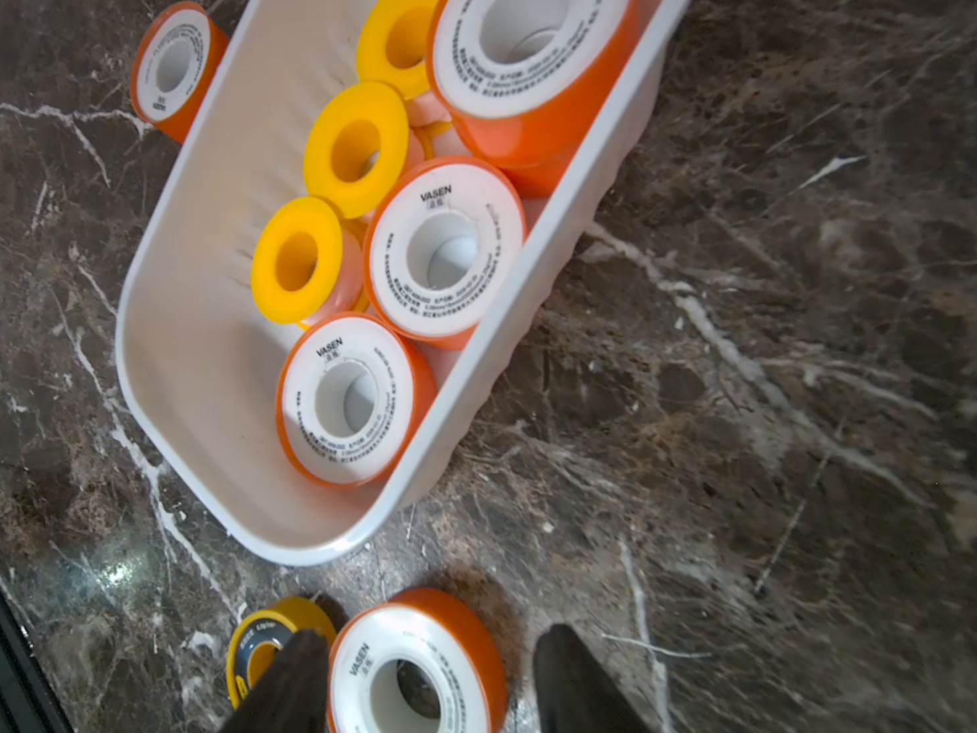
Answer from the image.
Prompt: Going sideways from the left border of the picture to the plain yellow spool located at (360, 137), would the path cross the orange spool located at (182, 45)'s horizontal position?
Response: Yes

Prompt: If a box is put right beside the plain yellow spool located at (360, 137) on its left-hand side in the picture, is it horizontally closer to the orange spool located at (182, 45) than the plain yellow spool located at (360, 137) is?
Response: Yes

